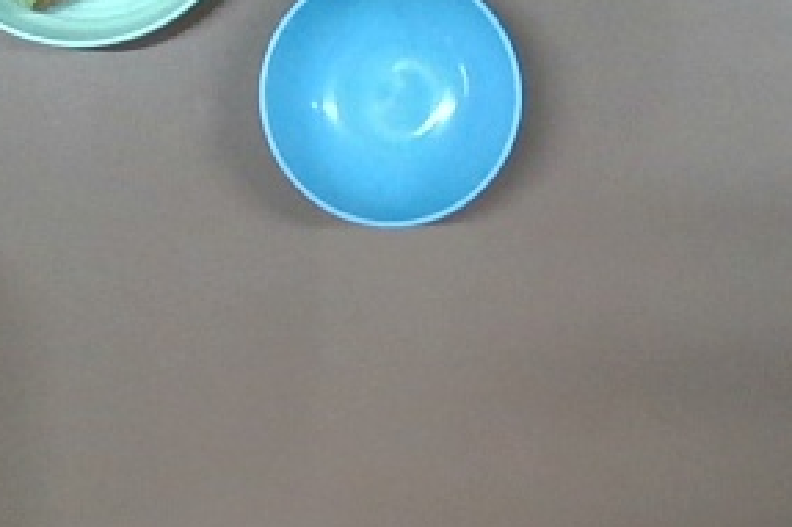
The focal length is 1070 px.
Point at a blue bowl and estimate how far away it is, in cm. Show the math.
Location: (393, 92)
Edge pixels: (260, 95), (520, 95)
Span in the image = 520 - 260 = 260 px
True span ≈ 13.6 cm
Distance from the camera = focal length × true span / span in the image = 1070 × 13.6 / 260 = 56.0 cm
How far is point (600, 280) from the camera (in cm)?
62.4
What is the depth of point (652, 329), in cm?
62.9
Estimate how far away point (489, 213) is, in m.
0.619
